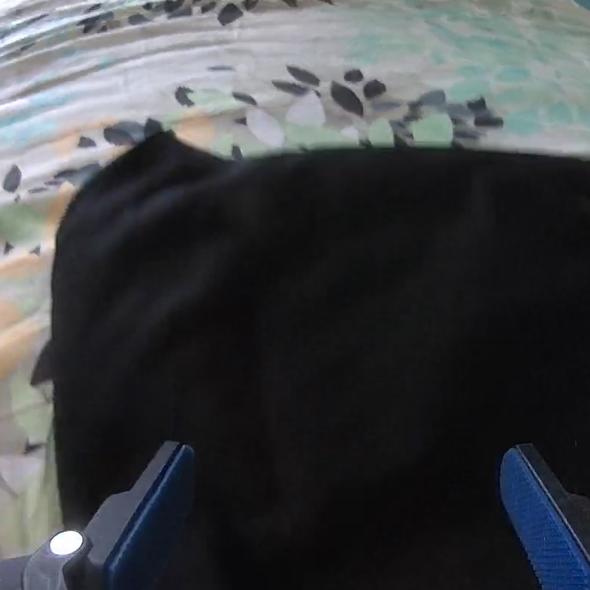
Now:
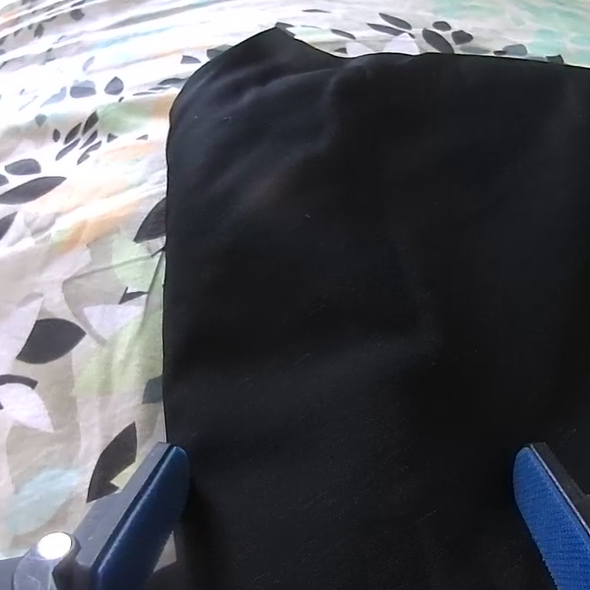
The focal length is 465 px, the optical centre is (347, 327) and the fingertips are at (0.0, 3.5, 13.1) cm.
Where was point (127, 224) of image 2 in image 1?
[23, 364]
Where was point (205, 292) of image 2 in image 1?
[93, 455]
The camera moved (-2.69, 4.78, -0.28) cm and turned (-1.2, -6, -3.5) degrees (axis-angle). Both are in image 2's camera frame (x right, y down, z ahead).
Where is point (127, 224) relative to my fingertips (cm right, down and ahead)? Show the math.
Same point in image 1: (23, 364)
Lens distortion: too large to triangulate
Depth by eye ≈ 17.9 cm
Right of the camera ≈ -9.4 cm
Down from the camera ≈ -4.4 cm
From the fingertips = (right, down, depth) − fingertips = (-9.4, -4.4, 17.9) − (0.0, 3.5, 13.1) = (-9.4, -7.9, 4.8) cm
Between the fingers? no
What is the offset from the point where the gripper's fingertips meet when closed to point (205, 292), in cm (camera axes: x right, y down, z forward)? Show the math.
Same point in image 1: (93, 455)
Lens distortion: too large to triangulate
Depth by eye ≈ 14.1 cm
Right of the camera ≈ -4.5 cm
Down from the camera ≈ -1.1 cm
From the fingertips = (right, down, depth) − fingertips = (-4.5, -1.1, 14.1) − (0.0, 3.5, 13.1) = (-4.5, -4.6, 1.0) cm
Between the fingers? no
